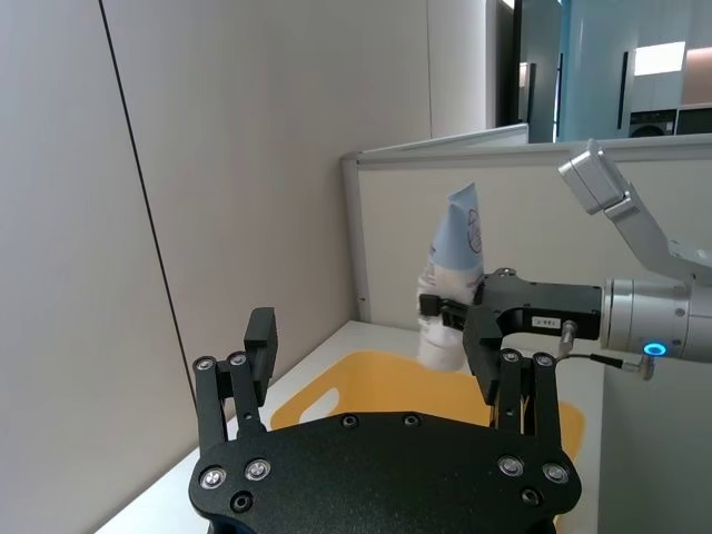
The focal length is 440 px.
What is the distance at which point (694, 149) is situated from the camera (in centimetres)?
60.2

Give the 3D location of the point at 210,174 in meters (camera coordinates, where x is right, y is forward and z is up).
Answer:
(-0.194, 0.586, 0.126)

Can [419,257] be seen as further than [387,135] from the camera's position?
No

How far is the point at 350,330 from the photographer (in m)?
0.945

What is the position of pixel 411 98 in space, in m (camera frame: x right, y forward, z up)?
(0.144, 1.128, 0.438)

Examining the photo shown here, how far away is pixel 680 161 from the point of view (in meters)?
0.615

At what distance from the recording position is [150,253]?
0.521 m

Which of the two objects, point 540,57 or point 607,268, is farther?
point 540,57

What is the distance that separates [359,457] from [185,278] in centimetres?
50.9

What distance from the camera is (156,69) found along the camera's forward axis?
0.496m

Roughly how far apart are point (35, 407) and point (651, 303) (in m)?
0.547

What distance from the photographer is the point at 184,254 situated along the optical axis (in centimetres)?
56.5

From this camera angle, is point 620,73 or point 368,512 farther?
point 620,73

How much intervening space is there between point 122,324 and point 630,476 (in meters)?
0.868

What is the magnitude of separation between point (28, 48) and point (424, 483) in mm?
481

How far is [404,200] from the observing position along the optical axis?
0.841m

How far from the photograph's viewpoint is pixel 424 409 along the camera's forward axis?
0.581 m

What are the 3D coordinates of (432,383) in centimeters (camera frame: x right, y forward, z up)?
(10.0, 56.7, -14.9)

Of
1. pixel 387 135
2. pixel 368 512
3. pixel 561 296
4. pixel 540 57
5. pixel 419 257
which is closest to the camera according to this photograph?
pixel 368 512

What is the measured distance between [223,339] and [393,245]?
0.393 metres

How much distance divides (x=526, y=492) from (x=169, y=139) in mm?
536

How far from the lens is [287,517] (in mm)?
101

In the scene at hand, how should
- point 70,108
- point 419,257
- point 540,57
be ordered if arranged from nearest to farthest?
point 70,108
point 419,257
point 540,57
